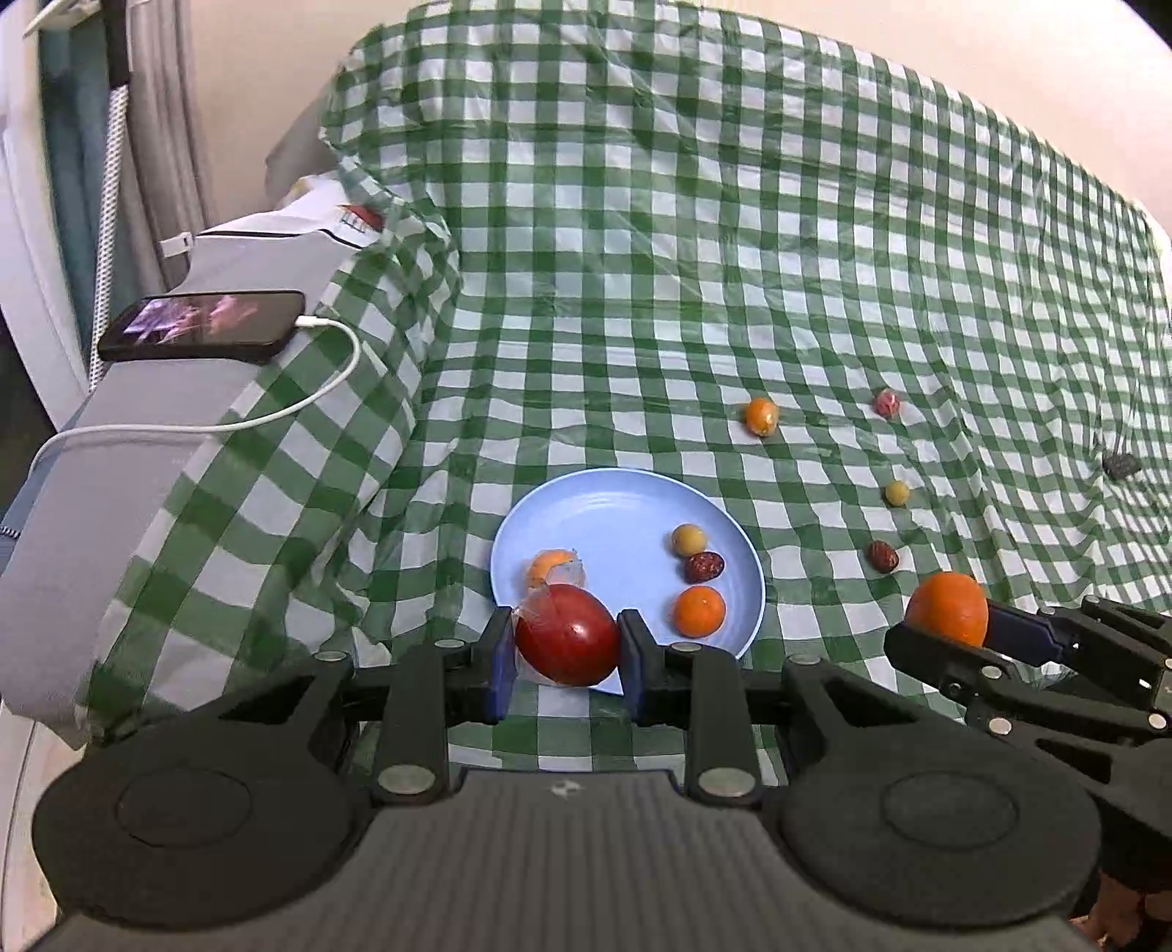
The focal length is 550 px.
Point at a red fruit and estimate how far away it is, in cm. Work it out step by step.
Location: (568, 633)
Opposite edges: (534, 668), (600, 603)
Apparent size = √((600 − 534)² + (668 − 603)²) = 93 px
Actual size ≈ 2.4 cm
Distance from the camera = focal length × actual size / apparent size = 550 × 2.4 / 93 = 14.2 cm
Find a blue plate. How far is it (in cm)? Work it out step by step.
Location: (616, 517)
Opposite edges: (503, 521), (764, 583)
Apparent size = √((764 − 503)² + (583 − 521)²) = 268 px
Actual size ≈ 19.9 cm
Distance from the camera = focal length × actual size / apparent size = 550 × 19.9 / 268 = 40.8 cm
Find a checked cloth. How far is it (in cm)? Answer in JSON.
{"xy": [649, 216], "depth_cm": 62.5}
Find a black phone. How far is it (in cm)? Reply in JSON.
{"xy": [238, 325], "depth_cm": 31.2}
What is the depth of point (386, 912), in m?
0.037
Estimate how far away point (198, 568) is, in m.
0.216
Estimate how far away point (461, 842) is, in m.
0.049
